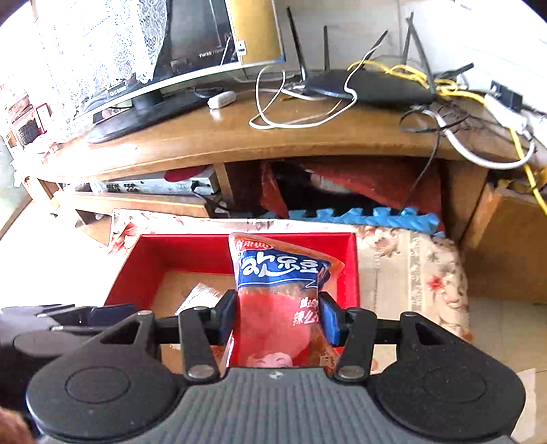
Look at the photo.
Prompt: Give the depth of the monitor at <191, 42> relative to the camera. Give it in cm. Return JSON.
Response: {"answer_cm": 39.1}

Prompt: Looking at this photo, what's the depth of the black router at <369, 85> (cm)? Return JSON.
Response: {"answer_cm": 35.5}

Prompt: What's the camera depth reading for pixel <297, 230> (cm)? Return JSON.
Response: {"answer_cm": 34.8}

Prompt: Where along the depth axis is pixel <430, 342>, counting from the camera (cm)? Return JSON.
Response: {"answer_cm": 6.9}

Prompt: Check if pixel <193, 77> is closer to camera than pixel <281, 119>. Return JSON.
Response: {"answer": false}

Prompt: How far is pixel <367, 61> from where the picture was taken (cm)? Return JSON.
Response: {"answer_cm": 39.9}

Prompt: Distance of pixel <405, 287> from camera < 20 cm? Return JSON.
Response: {"answer": false}

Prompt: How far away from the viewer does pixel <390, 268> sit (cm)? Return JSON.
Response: {"answer_cm": 29.7}

